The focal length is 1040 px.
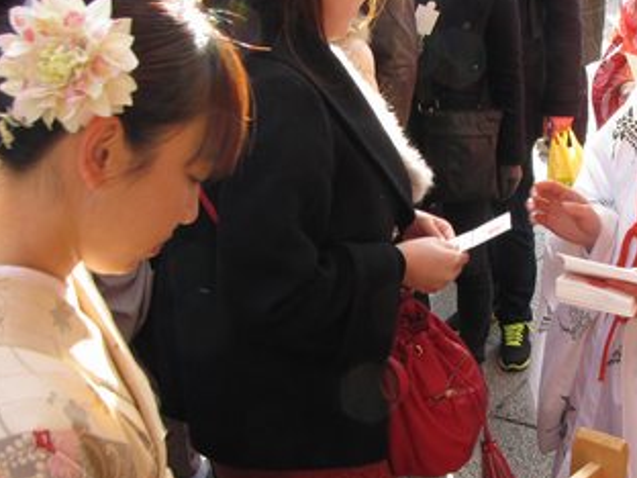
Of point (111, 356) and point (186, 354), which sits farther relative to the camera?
point (186, 354)

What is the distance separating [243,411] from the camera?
205cm

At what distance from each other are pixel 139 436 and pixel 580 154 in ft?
6.04

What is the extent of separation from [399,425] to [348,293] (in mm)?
331

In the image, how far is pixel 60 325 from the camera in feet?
3.87

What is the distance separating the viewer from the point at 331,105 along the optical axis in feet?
6.24

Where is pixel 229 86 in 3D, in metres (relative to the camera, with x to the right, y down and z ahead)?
(-0.10, -0.17, 1.24)

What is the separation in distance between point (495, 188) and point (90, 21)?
2830 millimetres

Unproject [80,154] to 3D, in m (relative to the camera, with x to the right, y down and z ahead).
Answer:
(-0.25, -0.09, 1.15)

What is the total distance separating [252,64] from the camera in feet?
6.14

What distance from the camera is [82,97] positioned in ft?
3.59

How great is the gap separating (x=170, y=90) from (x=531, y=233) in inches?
127

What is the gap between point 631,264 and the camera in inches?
83.4

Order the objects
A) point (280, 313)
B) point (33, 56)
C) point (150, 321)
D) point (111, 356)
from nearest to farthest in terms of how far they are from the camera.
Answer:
point (33, 56), point (111, 356), point (280, 313), point (150, 321)

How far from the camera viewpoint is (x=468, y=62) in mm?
3684

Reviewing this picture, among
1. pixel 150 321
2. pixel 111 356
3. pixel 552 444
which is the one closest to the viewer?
pixel 111 356

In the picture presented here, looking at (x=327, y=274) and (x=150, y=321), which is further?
(x=150, y=321)

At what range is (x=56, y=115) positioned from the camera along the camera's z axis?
110cm

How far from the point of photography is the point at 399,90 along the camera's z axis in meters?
3.55

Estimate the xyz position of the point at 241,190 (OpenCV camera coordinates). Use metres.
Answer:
(-0.13, -0.08, 1.84)

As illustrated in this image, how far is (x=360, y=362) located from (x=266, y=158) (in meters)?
0.47

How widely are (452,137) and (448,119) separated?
0.22 feet

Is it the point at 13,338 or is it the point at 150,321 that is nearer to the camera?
the point at 13,338
